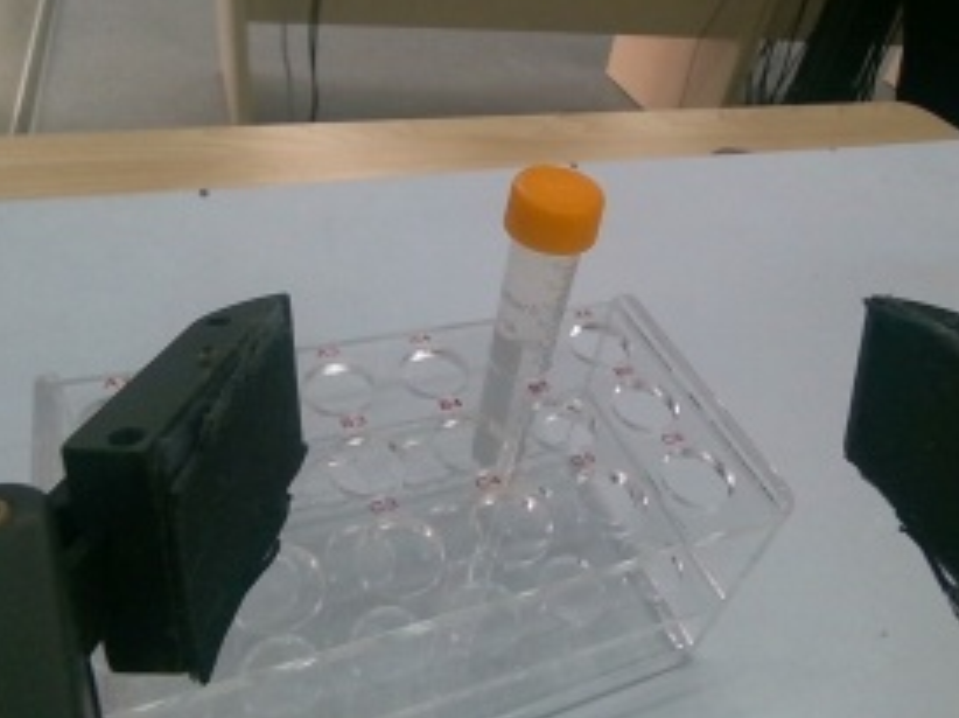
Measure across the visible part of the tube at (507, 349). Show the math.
True size ≈ 6.7 cm
Endpoints: (473, 453), (567, 171)
Size in the image = √((567 - 473)² + (453 - 171)²) = 297 px
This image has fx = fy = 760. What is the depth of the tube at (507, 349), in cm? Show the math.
Depth = focal length × true size / size in the image = 760 × 6.7 / 297 = 17.1 cm
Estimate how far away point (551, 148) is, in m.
0.488
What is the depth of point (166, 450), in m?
0.064
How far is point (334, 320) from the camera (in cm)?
30.4
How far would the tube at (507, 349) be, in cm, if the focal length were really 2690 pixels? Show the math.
Depth = focal length × true size / size in the image = 2690 × 6.7 / 297 = 60.7 cm
